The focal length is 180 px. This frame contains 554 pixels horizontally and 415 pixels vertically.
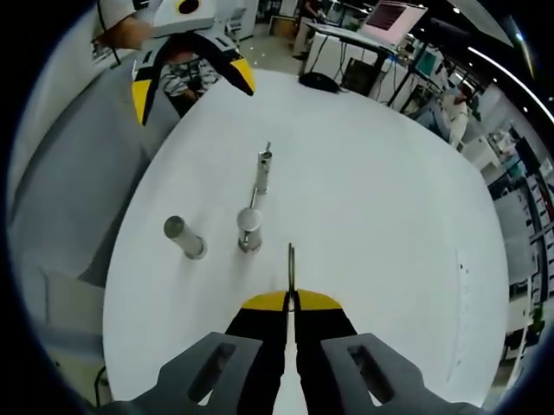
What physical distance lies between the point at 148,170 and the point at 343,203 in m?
0.284

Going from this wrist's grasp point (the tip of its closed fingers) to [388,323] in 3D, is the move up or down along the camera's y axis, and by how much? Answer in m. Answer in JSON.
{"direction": "down", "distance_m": 0.082}

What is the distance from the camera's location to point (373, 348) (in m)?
0.045

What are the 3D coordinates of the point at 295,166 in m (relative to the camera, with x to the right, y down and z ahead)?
(0.013, -0.062, 0.253)

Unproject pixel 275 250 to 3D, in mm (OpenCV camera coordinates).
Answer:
(-12, 43, 195)

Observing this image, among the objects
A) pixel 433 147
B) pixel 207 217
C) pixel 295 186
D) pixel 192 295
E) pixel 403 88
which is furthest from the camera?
pixel 403 88

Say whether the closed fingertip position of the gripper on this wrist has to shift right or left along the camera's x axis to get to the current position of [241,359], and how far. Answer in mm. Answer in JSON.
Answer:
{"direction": "left", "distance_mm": 18}

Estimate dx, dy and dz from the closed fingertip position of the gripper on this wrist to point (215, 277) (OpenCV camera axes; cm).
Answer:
(-7.7, 0.7, 4.4)

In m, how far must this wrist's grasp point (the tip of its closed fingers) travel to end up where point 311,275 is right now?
0.068

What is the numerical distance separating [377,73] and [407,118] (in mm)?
303

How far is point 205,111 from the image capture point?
0.923ft

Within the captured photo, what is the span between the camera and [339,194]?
0.806 feet

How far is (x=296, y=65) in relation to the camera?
2302 millimetres

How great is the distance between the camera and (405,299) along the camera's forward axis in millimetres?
190

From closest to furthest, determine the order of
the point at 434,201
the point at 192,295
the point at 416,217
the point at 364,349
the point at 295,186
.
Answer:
the point at 364,349 < the point at 192,295 < the point at 295,186 < the point at 416,217 < the point at 434,201

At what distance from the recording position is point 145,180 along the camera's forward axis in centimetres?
20.1

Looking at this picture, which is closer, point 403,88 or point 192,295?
point 192,295

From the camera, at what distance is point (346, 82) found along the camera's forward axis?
6.404 ft

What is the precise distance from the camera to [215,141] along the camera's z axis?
0.822ft

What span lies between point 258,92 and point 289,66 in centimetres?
275.8

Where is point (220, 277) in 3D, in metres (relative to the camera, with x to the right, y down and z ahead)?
(-0.068, 0.069, 0.171)

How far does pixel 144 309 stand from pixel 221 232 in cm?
13.3

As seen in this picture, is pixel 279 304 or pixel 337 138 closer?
pixel 279 304

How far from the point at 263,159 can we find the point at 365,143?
0.798 ft

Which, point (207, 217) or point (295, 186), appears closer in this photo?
point (207, 217)

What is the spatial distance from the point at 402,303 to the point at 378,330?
53mm

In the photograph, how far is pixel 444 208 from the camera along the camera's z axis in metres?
0.291
